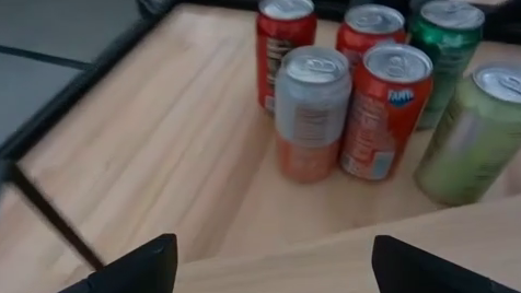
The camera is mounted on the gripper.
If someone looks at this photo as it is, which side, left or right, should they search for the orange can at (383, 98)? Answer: right
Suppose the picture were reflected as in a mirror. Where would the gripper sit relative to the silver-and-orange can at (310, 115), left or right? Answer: right
